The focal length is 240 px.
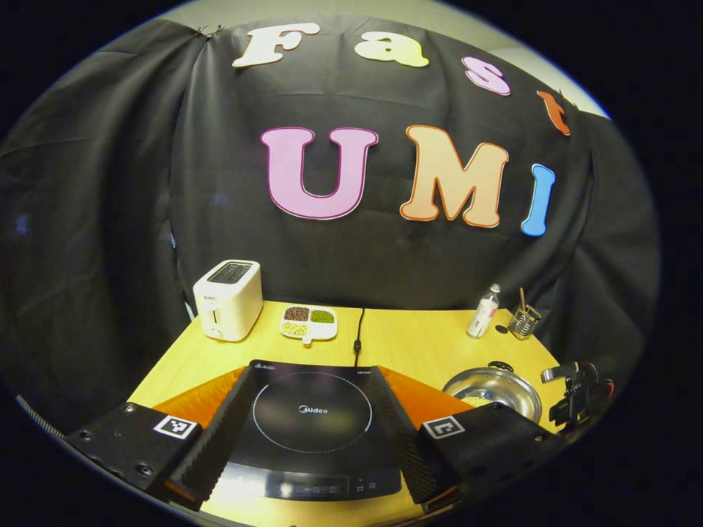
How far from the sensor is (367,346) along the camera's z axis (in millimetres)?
551

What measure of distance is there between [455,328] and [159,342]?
1.065 metres

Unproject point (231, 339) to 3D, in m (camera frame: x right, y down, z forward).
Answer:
(-0.278, 0.206, 0.470)

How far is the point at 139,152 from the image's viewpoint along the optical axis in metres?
0.395

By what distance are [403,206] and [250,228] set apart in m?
0.438

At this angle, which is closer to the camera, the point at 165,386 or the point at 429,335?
the point at 165,386

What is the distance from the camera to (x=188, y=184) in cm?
55.5

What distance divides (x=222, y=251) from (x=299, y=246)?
25.0cm

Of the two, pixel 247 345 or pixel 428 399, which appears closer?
pixel 428 399

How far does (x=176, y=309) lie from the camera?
720mm

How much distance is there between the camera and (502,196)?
595 mm

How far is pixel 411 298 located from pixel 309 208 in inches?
17.28

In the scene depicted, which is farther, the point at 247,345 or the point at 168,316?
the point at 168,316

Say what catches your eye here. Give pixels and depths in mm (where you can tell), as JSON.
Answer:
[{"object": "yellow counter", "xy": [423, 344], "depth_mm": 584}, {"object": "pot", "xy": [491, 386], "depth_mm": 342}, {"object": "small bottle", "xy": [483, 314], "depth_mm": 575}, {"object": "black cooktop", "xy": [313, 424]}, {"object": "glass holder", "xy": [524, 322]}, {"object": "black cord", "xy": [357, 341]}]

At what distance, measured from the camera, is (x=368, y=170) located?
568mm

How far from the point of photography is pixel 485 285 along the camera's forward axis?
2.359 ft

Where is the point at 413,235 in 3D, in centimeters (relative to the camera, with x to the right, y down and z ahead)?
(17.5, -8.9, 63.9)

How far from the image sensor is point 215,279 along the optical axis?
0.480 metres
